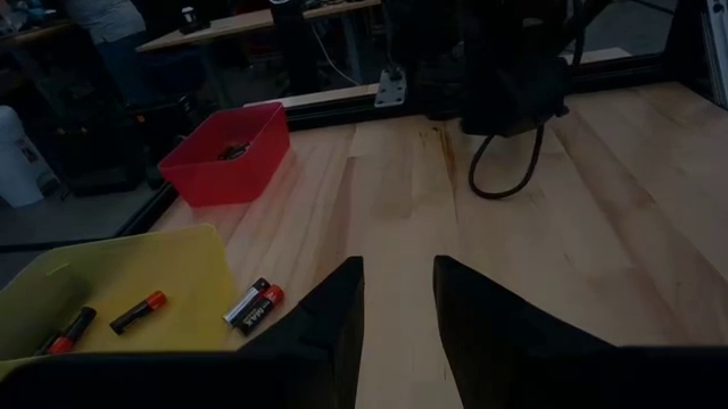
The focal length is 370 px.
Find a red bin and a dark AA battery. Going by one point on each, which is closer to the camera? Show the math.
Red bin: at (211, 181), depth ≈ 47.2 cm
Dark AA battery: at (155, 300), depth ≈ 34.7 cm
Comparison: 34.7 < 47.2
Closer: dark AA battery
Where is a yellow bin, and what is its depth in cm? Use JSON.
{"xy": [102, 274], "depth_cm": 36.5}
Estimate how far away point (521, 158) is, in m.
0.45
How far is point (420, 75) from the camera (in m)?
0.50
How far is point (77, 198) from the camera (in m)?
2.63
